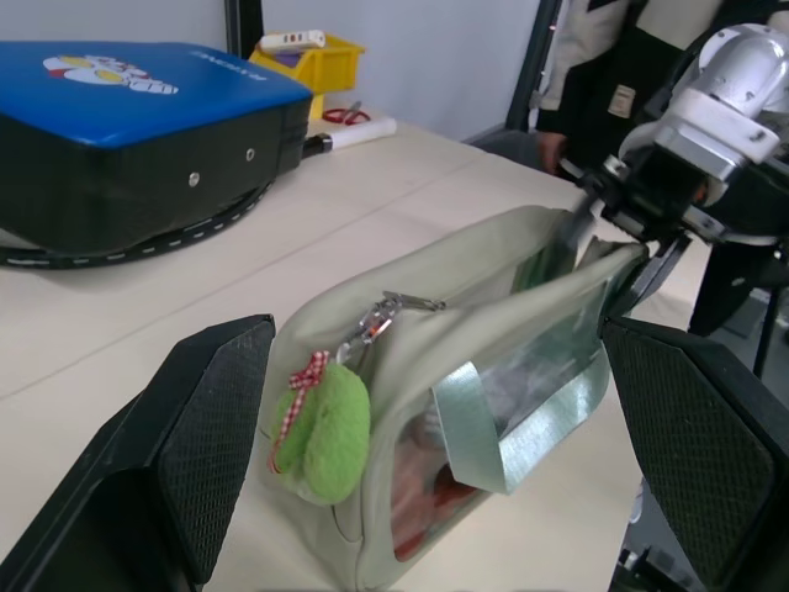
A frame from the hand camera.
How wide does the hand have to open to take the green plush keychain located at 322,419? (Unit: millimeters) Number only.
38
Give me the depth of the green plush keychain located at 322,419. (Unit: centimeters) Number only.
17.6
